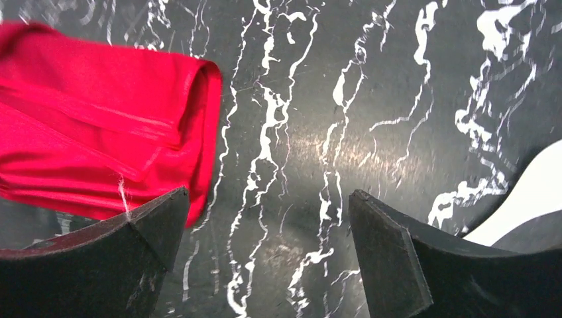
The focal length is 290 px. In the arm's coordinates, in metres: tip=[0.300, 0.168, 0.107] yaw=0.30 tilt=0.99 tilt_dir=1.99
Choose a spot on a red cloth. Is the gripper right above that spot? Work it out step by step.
Red cloth: pixel (110, 110)
Going straight down, the gripper lands at: (289, 194)
Offset right in the picture ≈ -0.163 m
Offset up in the picture ≈ 0.076 m
Picture right, in the arm's axes = (cos(yaw), sin(yaw)) = (cos(0.30), sin(0.30)) = (0.955, 0.296)
Picture up, in the arm's axes = (-sin(yaw), cos(yaw)) = (-0.296, 0.955)
Move = offset right × picture right + offset up × picture up = -0.163 × (0.955, 0.296) + 0.076 × (-0.296, 0.955) = (-0.178, 0.024) m
Target = tip + move = (0.300, 0.168) + (-0.178, 0.024) = (0.122, 0.192) m
Length of the move = √((-0.178)² + 0.024²) = 0.180 m
Lined up (within 0.02 m)? 0.180 ≥ 0.02, so no
